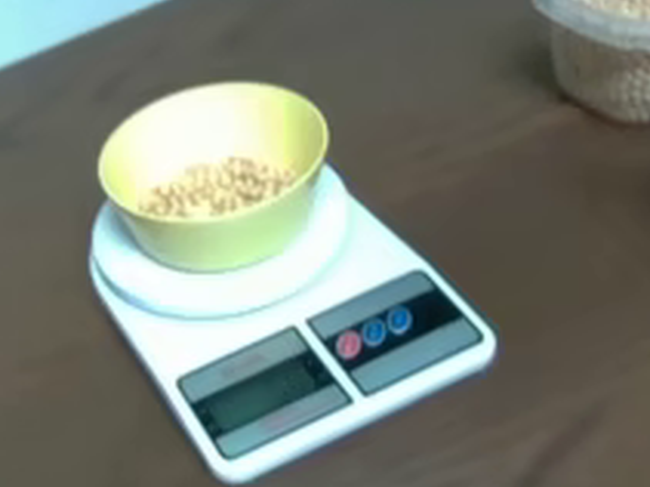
Q1. How far is the surface at (207,183) located from the surface at (485,365), in centimetres? Roughly is fine.
A1. 18

Q2. Tell me how far it is between the surface at (448,257) and the surface at (642,155). Use centimetres. Roughly is fine.
A2. 14

Q3. What's the depth to the surface at (207,183), in centimetres? Roughly is fine.
A3. 56

Q4. Can you see whether the surface at (377,223) or the surface at (380,121) is farther from the camera?
A4. surface at (380,121)

Q5. How far is the surface at (642,155) from where the picture was taken, in centimetres? Roughly is fine.
A5. 64

